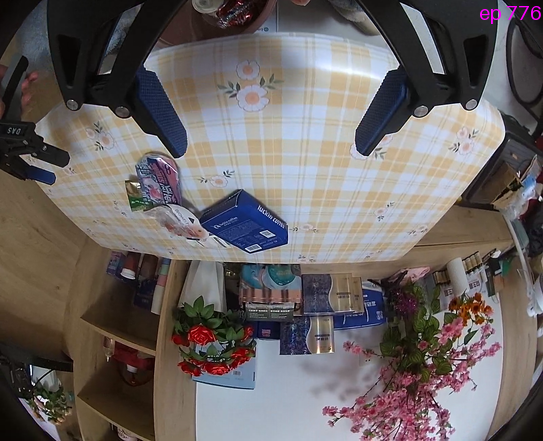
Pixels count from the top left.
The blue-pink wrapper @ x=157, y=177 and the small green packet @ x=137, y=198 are 0.091 meters apart.
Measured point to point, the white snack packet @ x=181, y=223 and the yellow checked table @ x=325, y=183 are 0.292 meters apart.
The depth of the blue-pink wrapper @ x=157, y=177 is 0.314 meters.
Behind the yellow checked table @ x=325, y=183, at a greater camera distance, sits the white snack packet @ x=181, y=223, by 0.055 meters.
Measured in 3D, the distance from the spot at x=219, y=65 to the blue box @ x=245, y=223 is 0.270 meters.
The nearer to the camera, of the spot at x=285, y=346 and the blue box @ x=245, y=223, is the blue box @ x=245, y=223.
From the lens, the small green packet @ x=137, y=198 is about 0.355 meters away.
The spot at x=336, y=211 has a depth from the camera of 0.409 meters.
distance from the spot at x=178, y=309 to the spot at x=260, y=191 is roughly 0.546 meters
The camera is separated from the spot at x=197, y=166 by 0.323 meters.
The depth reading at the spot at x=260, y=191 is 0.372 meters.
